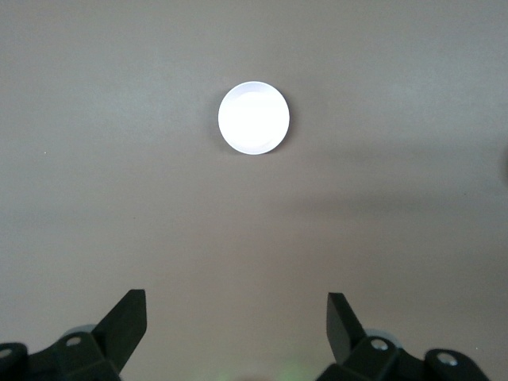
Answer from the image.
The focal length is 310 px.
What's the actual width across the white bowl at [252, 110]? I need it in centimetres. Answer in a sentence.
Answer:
It measures about 12.0 cm.
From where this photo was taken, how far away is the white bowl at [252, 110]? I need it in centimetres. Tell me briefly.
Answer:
Somewhere near 53.3 cm.
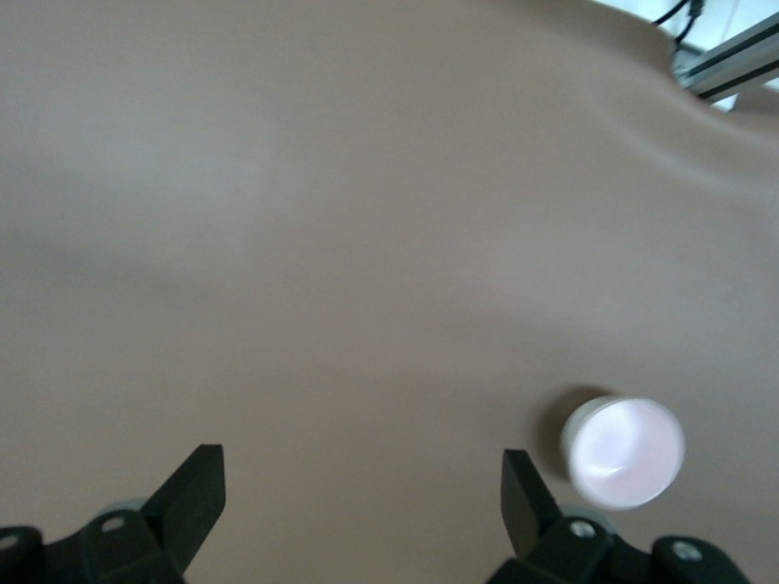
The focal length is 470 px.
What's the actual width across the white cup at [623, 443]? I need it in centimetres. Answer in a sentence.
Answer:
It measures about 12.8 cm.
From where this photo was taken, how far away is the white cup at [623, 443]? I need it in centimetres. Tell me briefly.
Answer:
Somewhere near 50.0 cm.
